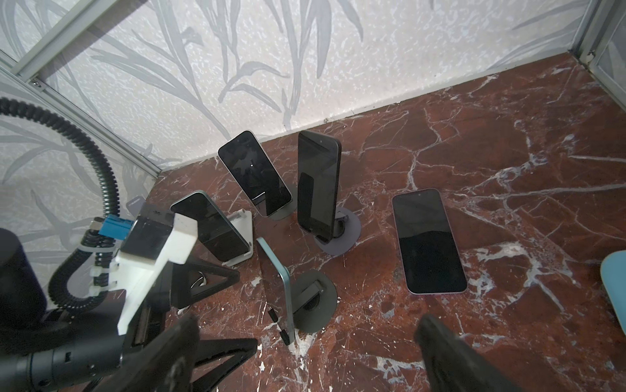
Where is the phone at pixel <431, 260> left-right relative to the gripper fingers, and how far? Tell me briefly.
Roughly 0.170 m right.
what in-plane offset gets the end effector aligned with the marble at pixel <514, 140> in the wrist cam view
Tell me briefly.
Move 0.323 m right and 0.009 m up.
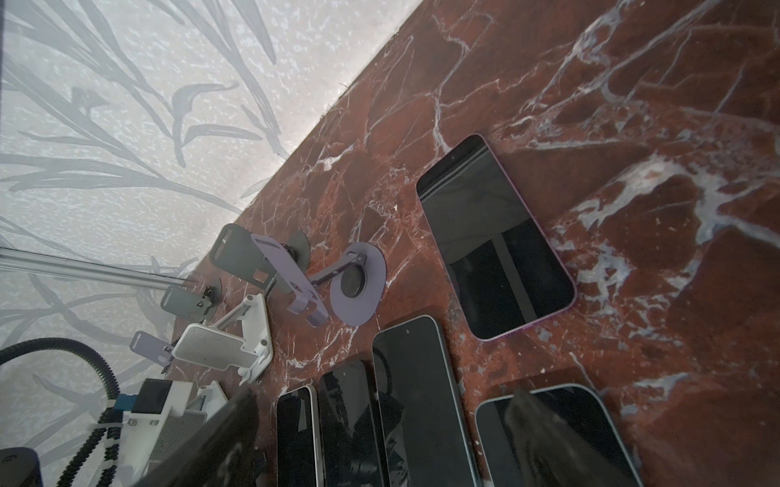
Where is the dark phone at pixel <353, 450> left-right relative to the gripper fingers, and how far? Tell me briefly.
Roughly 0.025 m left.
